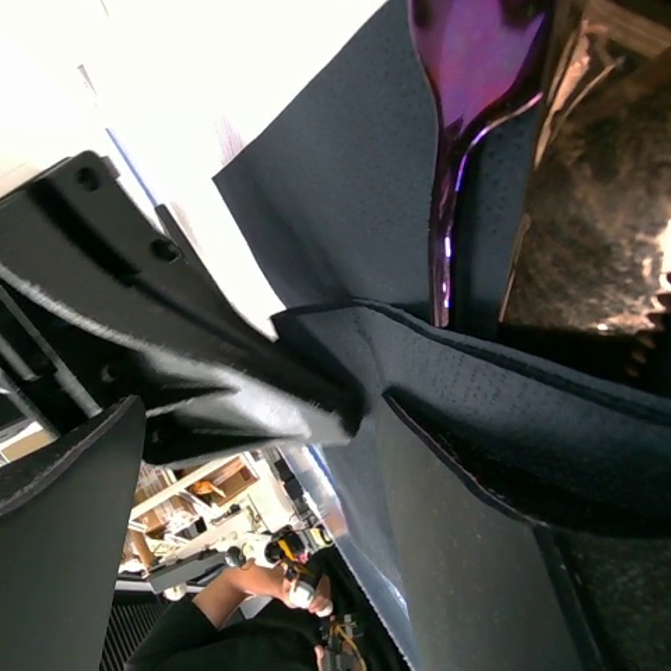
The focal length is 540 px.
Operator: In this image, should the gripper shift left or right to widen the gap between itself and the napkin at (473, 406)?
Robot: Left.
Operator: Horizontally speaking, would a leftward step take the gripper toward the purple spoon at (471, 84)? Return a boolean.
Robot: False
Operator: For the blurred bronze utensil at (599, 210), the stationary target, which direction must the purple spoon at (471, 84) be moved horizontally in the image?
Robot: Right.
